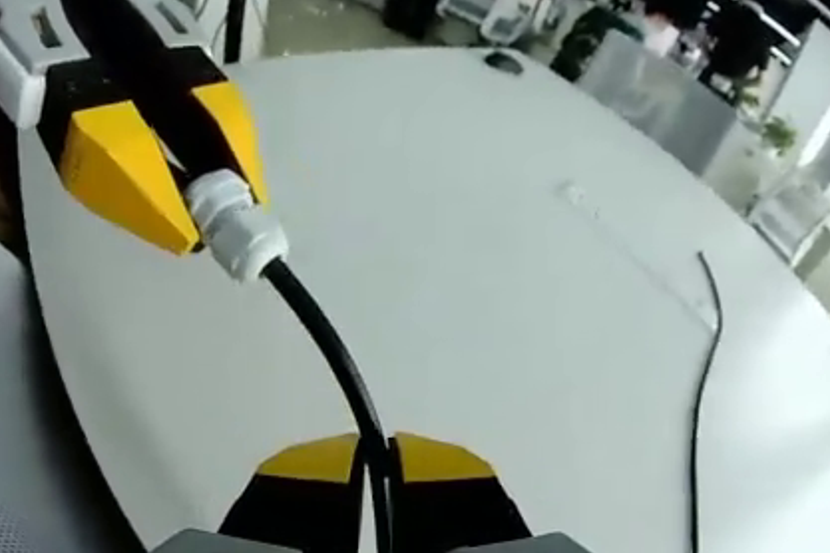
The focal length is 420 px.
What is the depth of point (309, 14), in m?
3.289
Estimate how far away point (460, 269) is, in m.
0.371
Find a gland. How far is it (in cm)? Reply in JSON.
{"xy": [223, 215], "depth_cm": 10.8}
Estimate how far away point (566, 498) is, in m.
0.224
